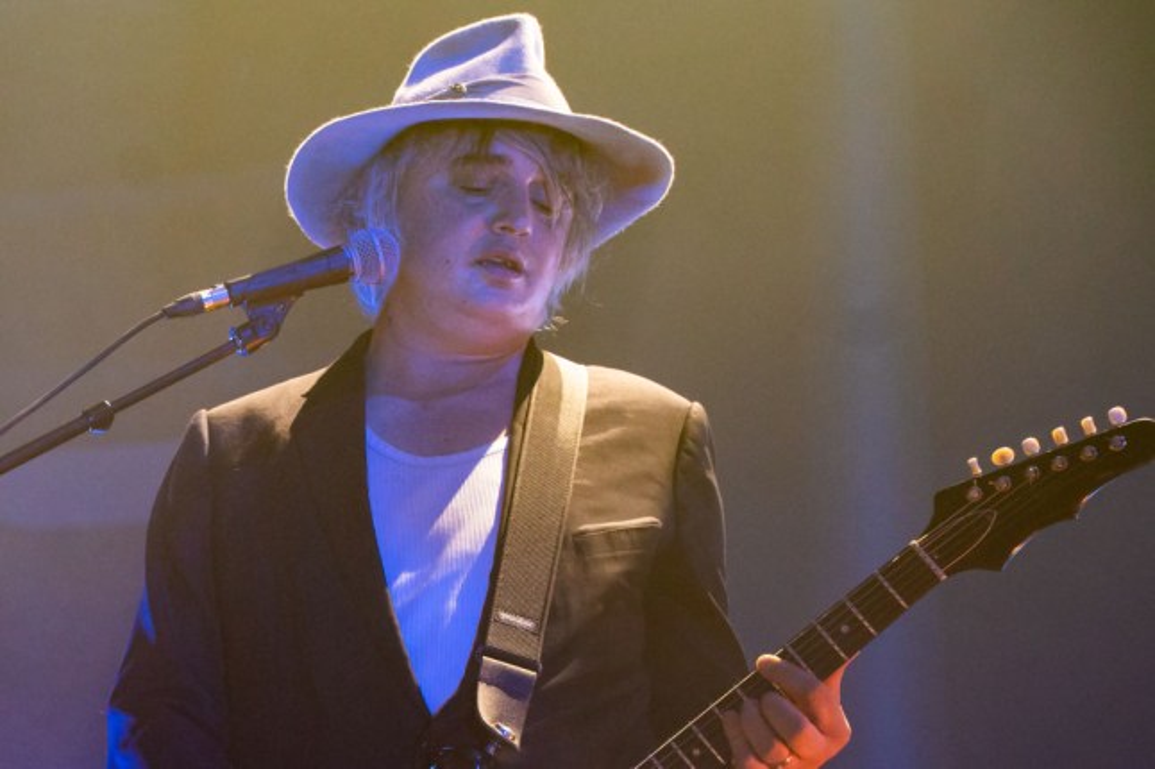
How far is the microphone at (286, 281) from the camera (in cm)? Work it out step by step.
Edges: (177, 299), (389, 285)
True size parallel to the image plane ≈ 18.3 cm
Size in the image = √((389 − 177)² + (299 − 285)²) = 212 px
Focal length ≈ 6390 px
Depth = focal length × true size / size in the image = 6390 × 18.3 / 212 = 551.6 cm
